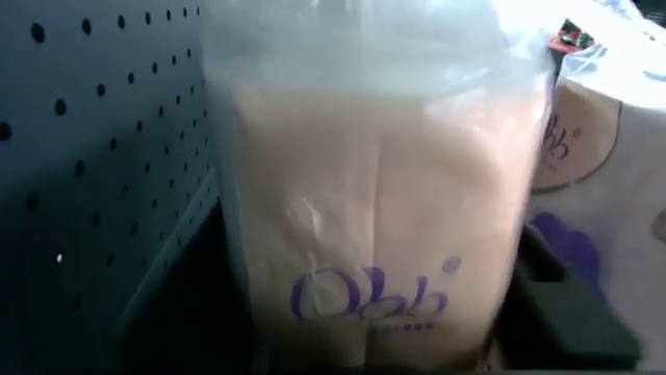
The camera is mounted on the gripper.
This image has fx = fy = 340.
From this vantage point, how far off is the spot at (x=99, y=286)?
1: 89.5 cm 2: 16.0 cm 3: 28.4 cm 4: 50.4 cm

2

From the spot at (x=99, y=286), how far is the spot at (x=159, y=261)?
1: 5.9 cm 2: 3.1 cm

1

Say whether the spot at (x=159, y=261) is located less than 32 cm from the camera that shot this.
1: No 2: Yes

2

